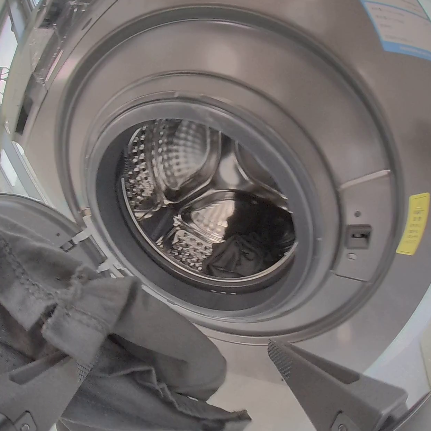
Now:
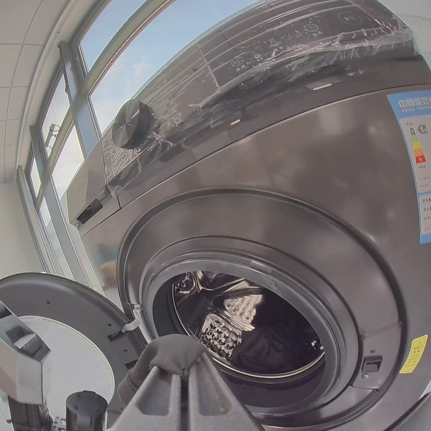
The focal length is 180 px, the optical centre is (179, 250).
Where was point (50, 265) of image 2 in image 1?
hidden
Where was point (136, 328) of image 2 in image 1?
[89, 236]
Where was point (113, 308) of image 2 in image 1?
[60, 216]
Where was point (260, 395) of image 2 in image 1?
[228, 300]
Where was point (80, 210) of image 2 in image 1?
[16, 118]
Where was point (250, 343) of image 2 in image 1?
[220, 252]
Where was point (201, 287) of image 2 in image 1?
[166, 201]
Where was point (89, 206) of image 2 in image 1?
[22, 107]
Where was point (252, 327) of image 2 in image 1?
[223, 240]
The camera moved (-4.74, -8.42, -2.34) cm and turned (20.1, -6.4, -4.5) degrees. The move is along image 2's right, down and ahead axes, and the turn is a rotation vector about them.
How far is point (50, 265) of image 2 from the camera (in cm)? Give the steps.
Match in image 1: hidden, so can't triangulate
Depth by eye ≈ 292.6 cm
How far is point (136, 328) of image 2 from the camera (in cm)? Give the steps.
Match in image 1: (89, 236)
Lens distortion: too large to triangulate
Depth by eye ≈ 35.4 cm
